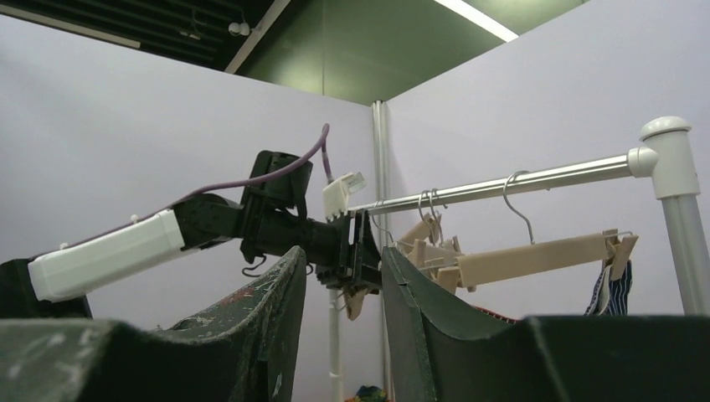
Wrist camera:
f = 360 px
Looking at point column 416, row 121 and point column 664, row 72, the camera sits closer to point column 664, row 72.
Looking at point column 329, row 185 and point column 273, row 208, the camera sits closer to point column 273, row 208.
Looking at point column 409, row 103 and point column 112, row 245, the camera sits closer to point column 112, row 245.
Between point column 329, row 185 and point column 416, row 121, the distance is 61 cm.
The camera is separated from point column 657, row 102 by 60 cm.
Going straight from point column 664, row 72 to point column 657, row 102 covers 5 cm.
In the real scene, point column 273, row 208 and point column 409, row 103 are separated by 75 cm, point to point.
